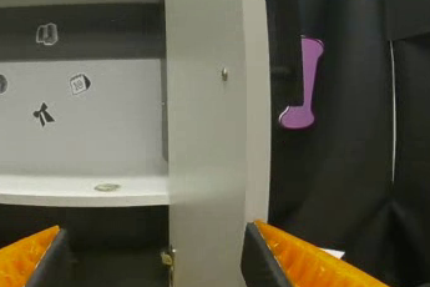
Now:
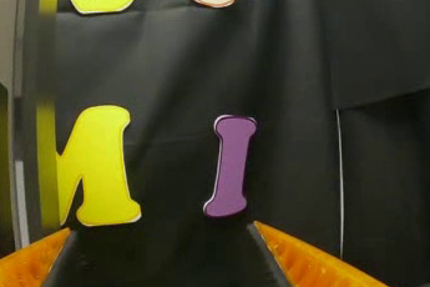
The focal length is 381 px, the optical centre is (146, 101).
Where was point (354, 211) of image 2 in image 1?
[405, 136]
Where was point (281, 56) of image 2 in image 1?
out of view
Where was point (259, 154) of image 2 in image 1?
[326, 73]
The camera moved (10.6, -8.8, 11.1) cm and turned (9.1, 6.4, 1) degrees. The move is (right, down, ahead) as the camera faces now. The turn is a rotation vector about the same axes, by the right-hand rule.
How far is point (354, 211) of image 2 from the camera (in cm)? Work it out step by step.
Same point in image 1: (405, 136)
Lens distortion: too large to triangulate
Depth ≈ 84.4 cm
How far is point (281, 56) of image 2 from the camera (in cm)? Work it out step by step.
Same point in image 1: out of view, so can't triangulate
Depth ≈ 91.3 cm
